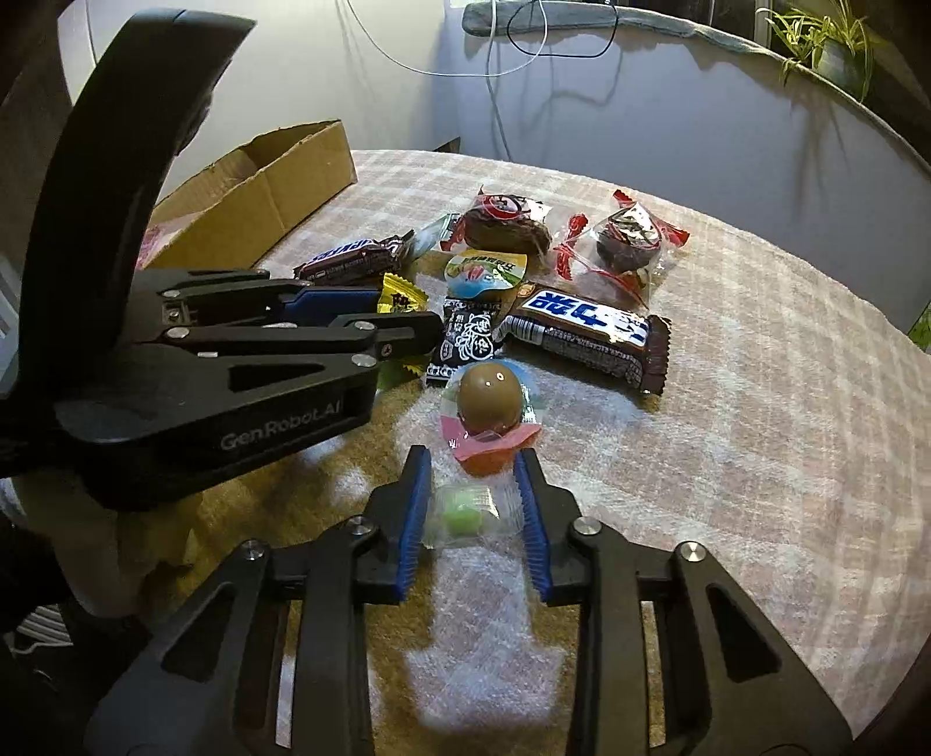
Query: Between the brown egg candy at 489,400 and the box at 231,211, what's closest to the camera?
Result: brown egg candy
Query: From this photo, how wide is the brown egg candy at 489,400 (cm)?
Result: 2.5
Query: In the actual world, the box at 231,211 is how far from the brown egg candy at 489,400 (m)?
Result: 0.212
